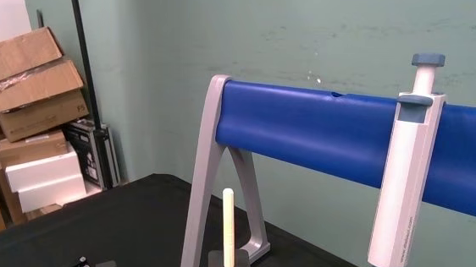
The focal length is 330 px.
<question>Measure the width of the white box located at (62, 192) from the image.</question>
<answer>10.7 centimetres</answer>
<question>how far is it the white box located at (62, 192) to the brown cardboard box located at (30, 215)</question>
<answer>19.8 centimetres</answer>
